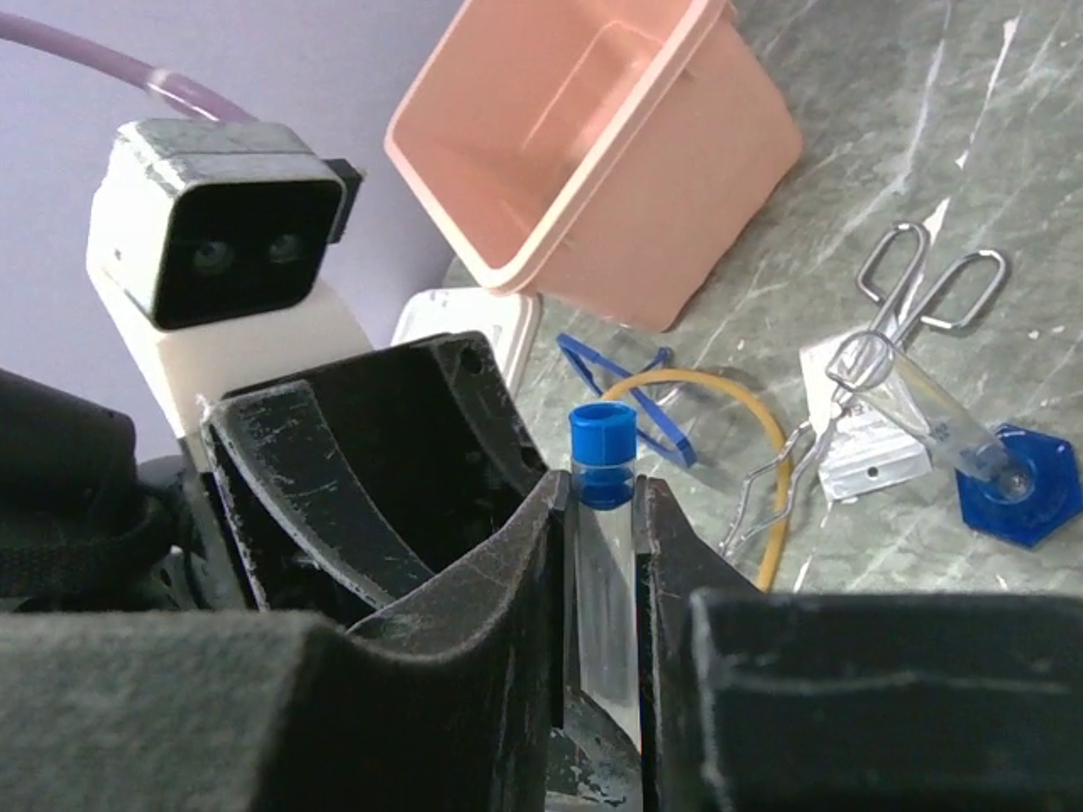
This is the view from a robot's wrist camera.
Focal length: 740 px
Q: A laser rangefinder at the camera fires one pulse that strikes both the metal scissors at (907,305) and the tiny blue cap at (603,422). Does the reflection off the metal scissors come back earlier?
A. yes
B. no
A: B.
Q: If this photo were rotated 180 degrees, would the tiny blue cap at (603,422) end up to the right or left of the metal scissors?
A. right
B. left
A: A.
Q: If the metal scissors slid into the tiny blue cap at (603,422), which way would the tiny blue cap at (603,422) get knocked from the camera's view, right or left?
A. right
B. left
A: B.
